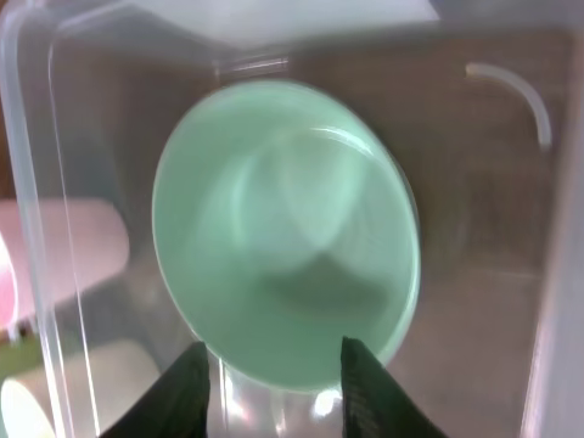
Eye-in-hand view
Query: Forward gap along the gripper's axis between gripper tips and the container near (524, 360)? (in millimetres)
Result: 44 millimetres
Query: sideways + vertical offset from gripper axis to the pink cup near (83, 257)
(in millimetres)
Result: left by 119 millimetres, then down by 58 millimetres
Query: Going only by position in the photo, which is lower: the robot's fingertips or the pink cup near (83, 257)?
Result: the robot's fingertips
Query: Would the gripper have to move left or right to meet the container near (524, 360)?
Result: right
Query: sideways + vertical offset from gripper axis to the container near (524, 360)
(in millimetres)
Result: right by 101 millimetres, then down by 42 millimetres
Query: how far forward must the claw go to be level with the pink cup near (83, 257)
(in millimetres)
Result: 148 millimetres
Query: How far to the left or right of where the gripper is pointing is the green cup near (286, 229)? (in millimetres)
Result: right by 10 millimetres
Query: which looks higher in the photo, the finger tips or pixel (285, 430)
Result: the finger tips
